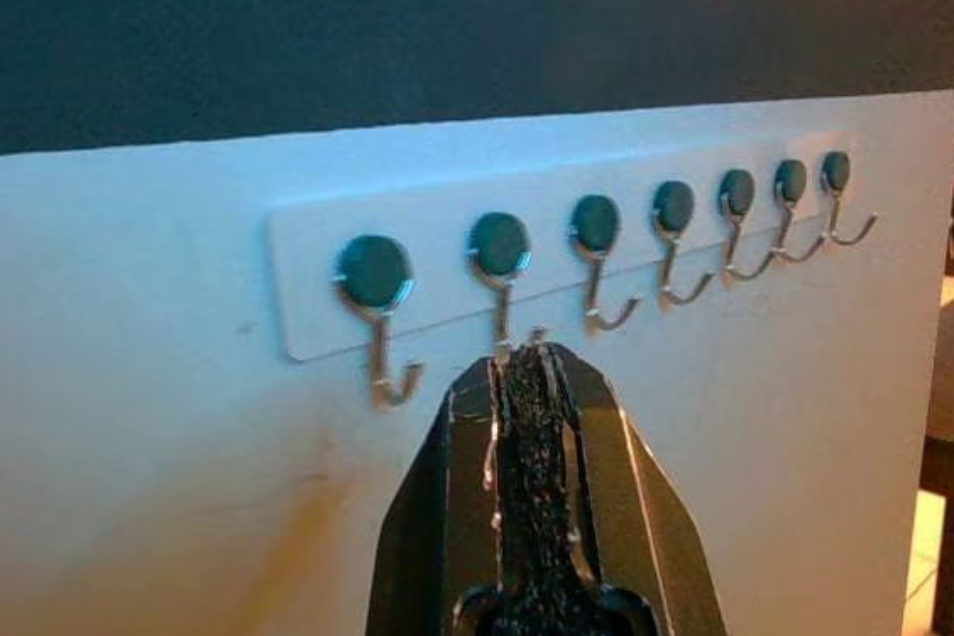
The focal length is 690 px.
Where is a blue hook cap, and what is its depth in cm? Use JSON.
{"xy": [596, 217], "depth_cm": 19.6}
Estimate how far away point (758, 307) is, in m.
0.265
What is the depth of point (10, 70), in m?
0.110
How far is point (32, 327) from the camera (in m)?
0.114
